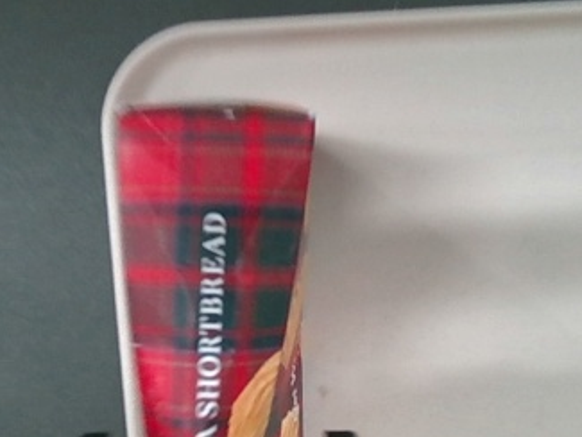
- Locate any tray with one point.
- (543, 265)
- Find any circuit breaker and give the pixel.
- I'd need a view that shows the circuit breaker, and this one doesn't.
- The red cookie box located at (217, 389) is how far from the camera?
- 13 cm
